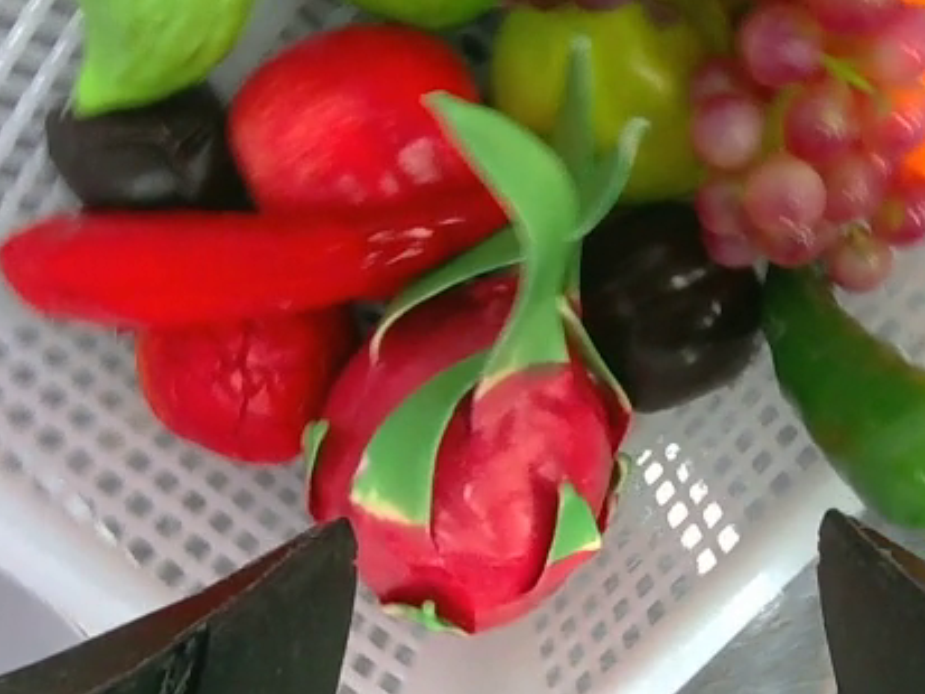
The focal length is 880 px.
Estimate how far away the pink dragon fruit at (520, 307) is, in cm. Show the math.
True span ~ 14.3 cm
Edges: (412, 615), (588, 116)
Span in pixels = sqrt((588 - 412)**2 + (615 - 116)**2) = 529 px
Distance from the camera = focal length * true span / span in pixels = 880 * 14.3 / 529 = 23.8 cm
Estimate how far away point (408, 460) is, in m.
0.221
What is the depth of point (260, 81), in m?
0.232
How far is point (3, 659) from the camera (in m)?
0.346
